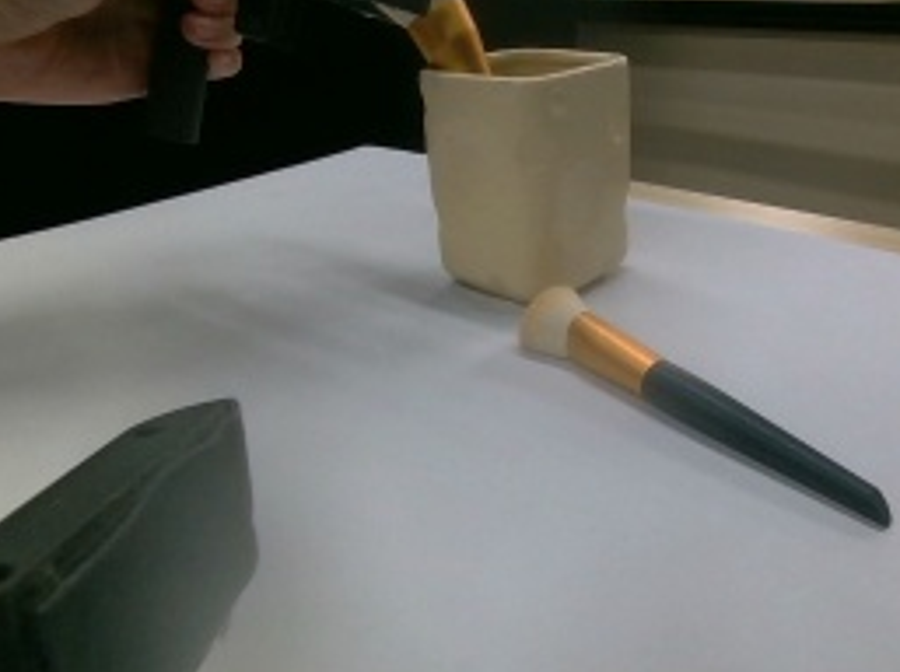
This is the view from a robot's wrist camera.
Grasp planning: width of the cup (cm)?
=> approx. 9.6 cm
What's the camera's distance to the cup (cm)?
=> approx. 32.6 cm
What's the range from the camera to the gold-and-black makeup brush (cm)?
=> approx. 31.8 cm
